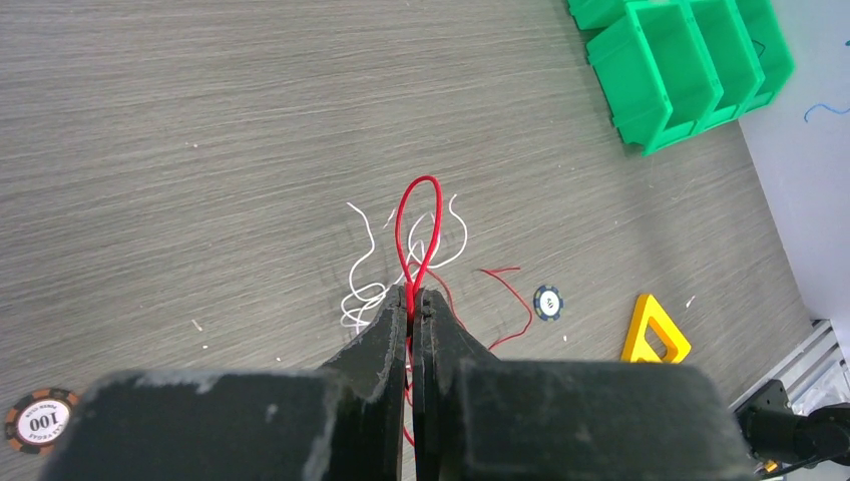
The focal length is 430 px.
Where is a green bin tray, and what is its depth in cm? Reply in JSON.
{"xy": [651, 59], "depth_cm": 51.7}
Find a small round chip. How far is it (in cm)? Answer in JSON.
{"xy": [547, 298], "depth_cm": 48.3}
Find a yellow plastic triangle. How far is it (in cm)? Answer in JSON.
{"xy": [651, 316], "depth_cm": 53.3}
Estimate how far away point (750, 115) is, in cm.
74.2
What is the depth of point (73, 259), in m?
0.305
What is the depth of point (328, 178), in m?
0.398
